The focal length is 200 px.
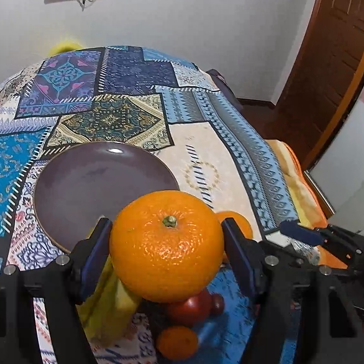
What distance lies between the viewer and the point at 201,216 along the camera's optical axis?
10.5 centimetres

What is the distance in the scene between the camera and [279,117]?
6.589ft

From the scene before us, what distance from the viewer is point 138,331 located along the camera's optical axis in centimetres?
14.8

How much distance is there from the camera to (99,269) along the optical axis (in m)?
0.085

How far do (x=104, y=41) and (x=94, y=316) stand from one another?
1419 millimetres

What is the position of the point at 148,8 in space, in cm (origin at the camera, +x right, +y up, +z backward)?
(-19.7, 113.3, -90.3)

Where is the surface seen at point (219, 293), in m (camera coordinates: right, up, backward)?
(0.044, -0.127, -0.195)

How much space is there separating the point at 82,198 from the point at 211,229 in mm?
196

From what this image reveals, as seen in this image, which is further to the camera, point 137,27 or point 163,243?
point 137,27

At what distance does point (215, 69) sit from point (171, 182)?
158.9 cm

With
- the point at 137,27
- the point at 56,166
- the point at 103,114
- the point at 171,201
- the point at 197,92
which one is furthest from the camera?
the point at 137,27

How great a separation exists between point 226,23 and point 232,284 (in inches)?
66.69

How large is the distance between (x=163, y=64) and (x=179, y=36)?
940mm

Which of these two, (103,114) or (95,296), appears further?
(103,114)

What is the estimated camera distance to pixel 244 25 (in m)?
1.207

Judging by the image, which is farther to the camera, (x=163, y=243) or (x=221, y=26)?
(x=221, y=26)

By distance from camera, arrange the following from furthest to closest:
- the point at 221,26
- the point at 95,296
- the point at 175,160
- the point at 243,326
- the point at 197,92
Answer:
the point at 221,26 > the point at 197,92 > the point at 175,160 > the point at 243,326 > the point at 95,296

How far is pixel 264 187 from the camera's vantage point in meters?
0.303

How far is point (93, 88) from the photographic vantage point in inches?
16.05

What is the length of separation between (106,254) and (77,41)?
138.9cm

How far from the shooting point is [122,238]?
0.312 feet

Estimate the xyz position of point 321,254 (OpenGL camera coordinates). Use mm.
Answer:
(236, -124, -255)

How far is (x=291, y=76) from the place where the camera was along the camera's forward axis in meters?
1.689
